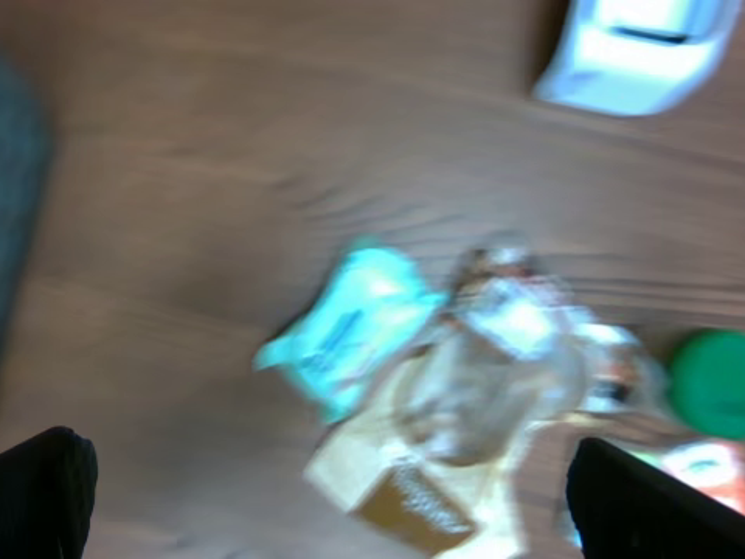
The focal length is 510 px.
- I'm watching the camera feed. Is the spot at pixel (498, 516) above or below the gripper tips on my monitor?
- Below
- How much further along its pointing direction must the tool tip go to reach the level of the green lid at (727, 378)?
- 173 millimeters
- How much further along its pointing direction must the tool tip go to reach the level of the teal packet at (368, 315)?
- 236 millimeters
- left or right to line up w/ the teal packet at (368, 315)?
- Right
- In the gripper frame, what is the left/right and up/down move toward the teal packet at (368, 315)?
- Right by 29 millimeters and down by 105 millimeters
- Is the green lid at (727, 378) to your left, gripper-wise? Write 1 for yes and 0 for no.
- 0
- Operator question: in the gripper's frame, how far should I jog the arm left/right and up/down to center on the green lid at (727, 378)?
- Right by 240 millimeters and down by 112 millimeters
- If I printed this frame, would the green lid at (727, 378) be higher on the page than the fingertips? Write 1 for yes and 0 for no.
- 1
